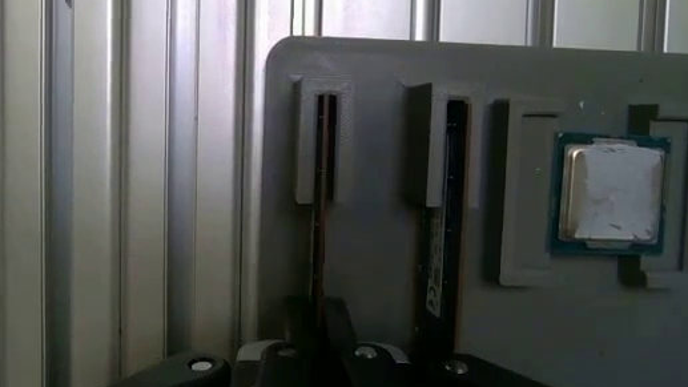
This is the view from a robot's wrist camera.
the square silver processor chip camera depth: 15.7 cm.
width of the square silver processor chip: 3.2 cm.
lens-to-grey holder distance: 16.2 cm.
